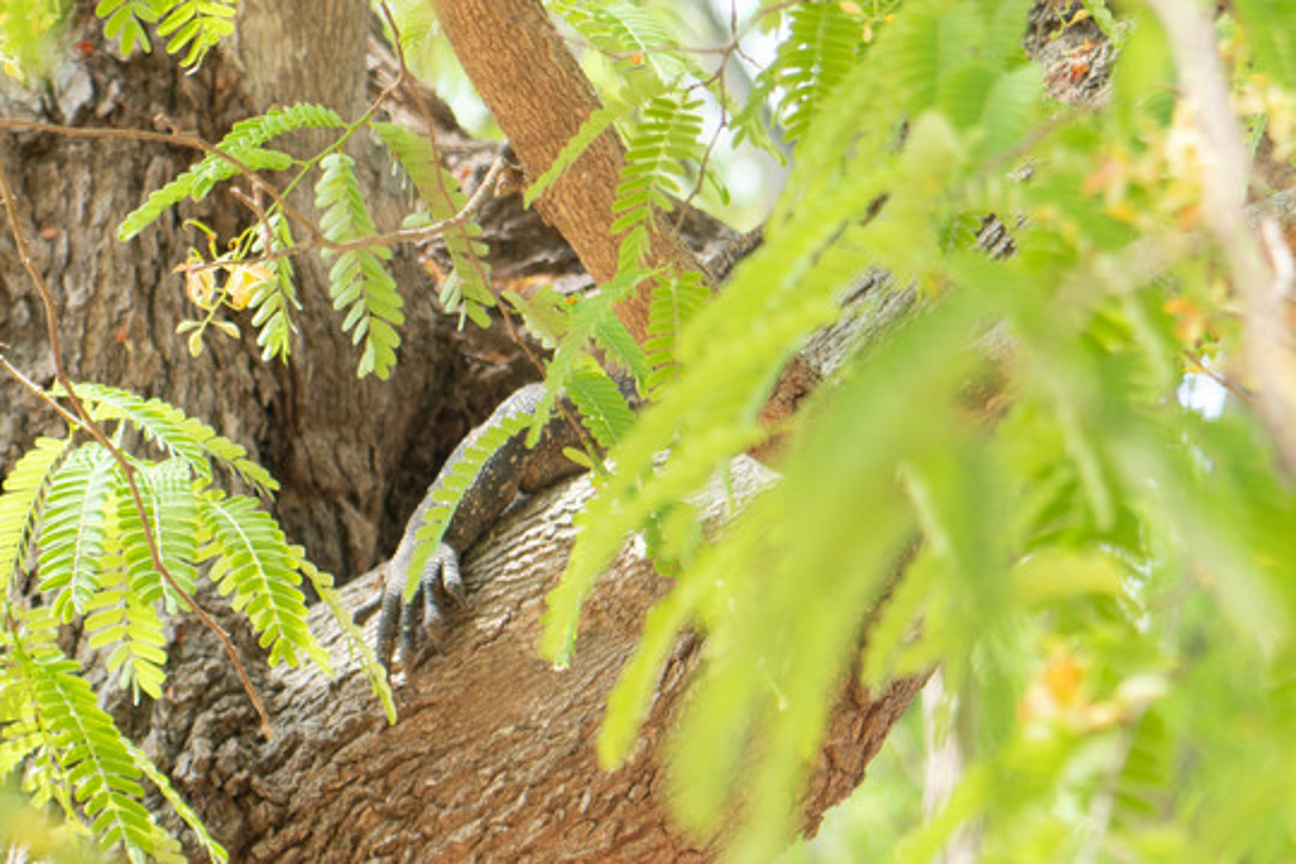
Say the depth of the compound fern-like leaf located at (358, 267). (in centimeters)
Answer:
75.3 cm
Say the depth of the monitor lizard located at (486, 500). (in centimeters)
Answer:
88.2 cm
Say the depth of the surface at (198, 241). (in centimeters)
Answer:
98.5 cm
Say the depth of the surface at (97, 663). (in centimeters)
Answer:
83.1 cm
Say the depth of the surface at (462, 337). (in centimeters)
Answer:
113.9 cm
Say the depth of the surface at (214, 346). (in centimeters)
Answer:
96.2 cm
